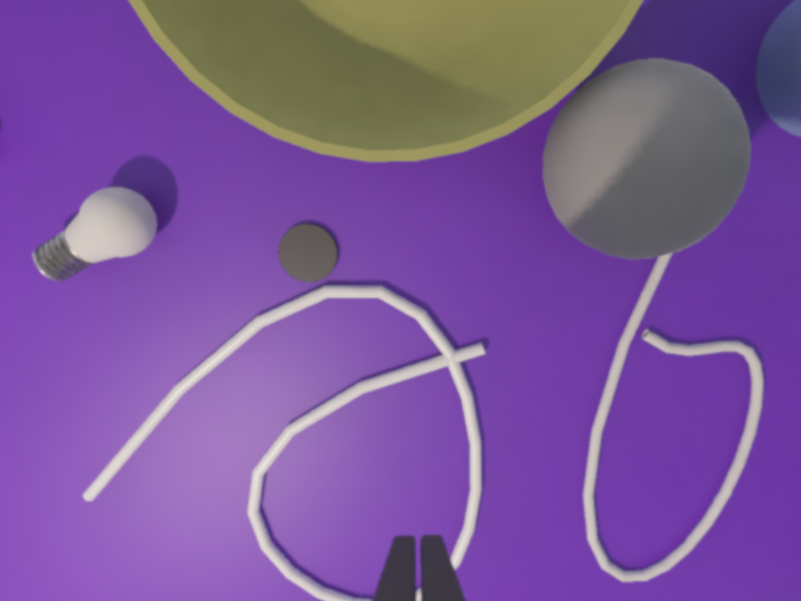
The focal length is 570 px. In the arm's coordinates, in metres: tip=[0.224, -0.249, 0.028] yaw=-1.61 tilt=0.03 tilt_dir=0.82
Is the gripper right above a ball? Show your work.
Ball: pixel (646, 159)
Going straight down, the gripper lands at: (422, 379)
Gap right in the image ~ 0.056 m
Gap up in the image ~ 0.078 m
Image right, in the arm's axes = (cos(yaw), sin(yaw)) = (cos(-1.61), sin(-1.61)) = (-0.039, -0.999)
Image up, in the arm's axes = (-sin(yaw), cos(yaw)) = (0.999, -0.039)
Move = gap right * image right + gap up * image up = 0.056 * (-0.039, -0.999) + 0.078 * (0.999, -0.039) = (0.076, -0.059) m
Goal = tip + move = (0.224, -0.249) + (0.076, -0.059) = (0.300, -0.308) m
Length of the move = sqrt(0.076**2 + (-0.059)**2) = 0.096 m
Lined up (within 0.02 m)? 0.096 >= 0.02, so no
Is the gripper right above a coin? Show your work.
Coin: pixel (307, 252)
Going straight down, the gripper lands at: (422, 379)
Gap right in the image ~ -0.041 m
Gap up in the image ~ 0.048 m
Image right, in the arm's axes = (cos(yaw), sin(yaw)) = (cos(-1.61), sin(-1.61)) = (-0.039, -0.999)
Image up, in the arm's axes = (-sin(yaw), cos(yaw)) = (0.999, -0.039)
Move = gap right * image right + gap up * image up = -0.041 * (-0.039, -0.999) + 0.048 * (0.999, -0.039) = (0.050, 0.039) m
Goal = tip + move = (0.224, -0.249) + (0.050, 0.039) = (0.274, -0.210) m
Length of the move = sqrt(0.050**2 + 0.039**2) = 0.063 m
Lined up (within 0.02 m)? 0.063 >= 0.02, so no
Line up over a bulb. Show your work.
Bulb: pixel (99, 233)
Going straight down, the gripper lands at: (422, 379)
Gap right in the image ~ -0.101 m
Gap up in the image ~ 0.057 m
Image right, in the arm's axes = (cos(yaw), sin(yaw)) = (cos(-1.61), sin(-1.61)) = (-0.039, -0.999)
Image up, in the arm's axes = (-sin(yaw), cos(yaw)) = (0.999, -0.039)
Move = gap right * image right + gap up * image up = -0.101 * (-0.039, -0.999) + 0.057 * (0.999, -0.039) = (0.061, 0.099) m
Goal = tip + move = (0.224, -0.249) + (0.061, 0.099) = (0.285, -0.150) m
Length of the move = sqrt(0.061**2 + 0.099**2) = 0.116 m
Lined up before the move (within 0.02 m)? 0.116 >= 0.02, so no
